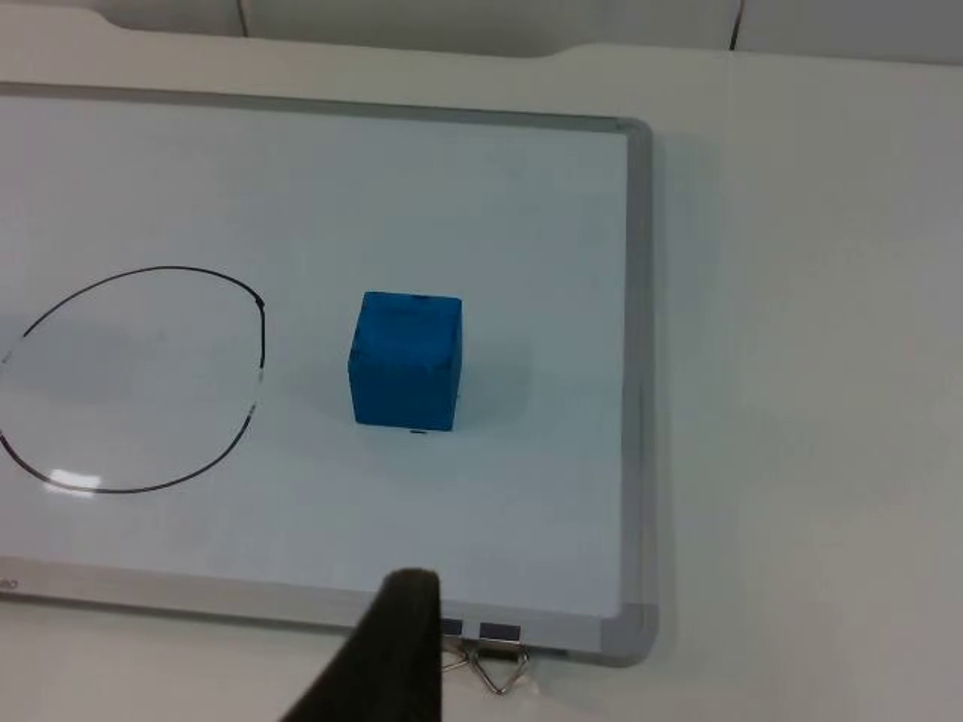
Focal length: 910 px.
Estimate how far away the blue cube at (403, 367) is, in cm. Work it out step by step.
Physical size ≈ 6.8 cm
Edges: (399, 428), (410, 293)
Size in the image = √((410 − 399)² + (428 − 293)²) = 135 px
Distance = focal length × physical size ÷ size in the image = 910 × 6.8 ÷ 135 = 45.8 cm
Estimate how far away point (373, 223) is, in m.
0.570
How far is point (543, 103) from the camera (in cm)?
66.5
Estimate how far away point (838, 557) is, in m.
0.426
